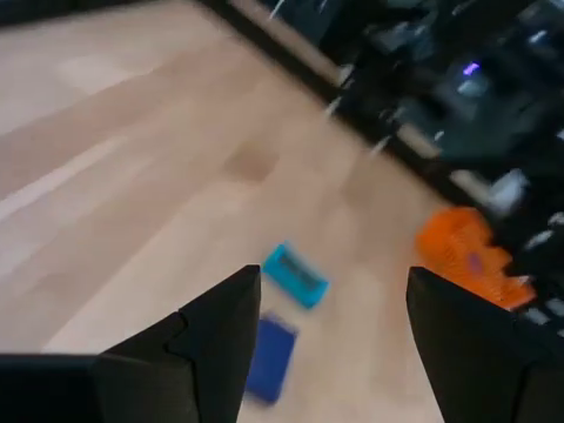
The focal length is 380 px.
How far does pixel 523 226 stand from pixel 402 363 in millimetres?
213

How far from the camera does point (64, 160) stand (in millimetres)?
327

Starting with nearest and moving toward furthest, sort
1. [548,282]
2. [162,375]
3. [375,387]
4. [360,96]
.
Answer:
[162,375] → [375,387] → [360,96] → [548,282]

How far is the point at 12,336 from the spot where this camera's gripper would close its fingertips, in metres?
0.223

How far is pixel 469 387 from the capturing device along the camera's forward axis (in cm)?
7.2

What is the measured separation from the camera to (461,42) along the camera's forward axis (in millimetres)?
529

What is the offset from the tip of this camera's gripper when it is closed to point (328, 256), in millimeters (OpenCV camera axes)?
(38, 31, 319)

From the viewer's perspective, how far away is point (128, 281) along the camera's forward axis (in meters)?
0.291

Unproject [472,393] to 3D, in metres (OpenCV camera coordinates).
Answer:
(0.037, 0.035, 0.071)

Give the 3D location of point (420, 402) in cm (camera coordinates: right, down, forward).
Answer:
(13.7, 18.9, 36.8)

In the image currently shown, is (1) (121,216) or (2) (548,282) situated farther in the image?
(2) (548,282)

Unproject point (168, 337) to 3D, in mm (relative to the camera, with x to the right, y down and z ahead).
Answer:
(-19, 21, 65)

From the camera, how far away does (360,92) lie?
66.7 centimetres

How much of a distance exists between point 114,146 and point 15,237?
5.06 inches

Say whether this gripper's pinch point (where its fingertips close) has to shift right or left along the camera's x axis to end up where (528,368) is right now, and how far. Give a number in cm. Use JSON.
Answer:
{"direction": "right", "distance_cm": 2.3}

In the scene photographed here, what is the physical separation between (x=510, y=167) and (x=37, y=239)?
669mm

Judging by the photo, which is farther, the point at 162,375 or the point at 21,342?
the point at 21,342

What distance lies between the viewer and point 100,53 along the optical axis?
0.437 metres

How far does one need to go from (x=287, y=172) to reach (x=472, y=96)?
2.775 ft

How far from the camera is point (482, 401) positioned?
68 millimetres

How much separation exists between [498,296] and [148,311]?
0.459 metres

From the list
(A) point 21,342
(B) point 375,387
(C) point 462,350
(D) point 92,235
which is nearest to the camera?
(C) point 462,350

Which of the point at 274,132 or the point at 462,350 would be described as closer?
the point at 462,350

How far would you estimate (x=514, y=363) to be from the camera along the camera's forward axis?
0.059 meters

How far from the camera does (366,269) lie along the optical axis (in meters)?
0.451

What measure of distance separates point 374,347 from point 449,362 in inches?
12.80

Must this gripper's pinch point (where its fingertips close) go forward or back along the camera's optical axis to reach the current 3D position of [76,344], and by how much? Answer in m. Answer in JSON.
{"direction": "forward", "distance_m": 0.139}
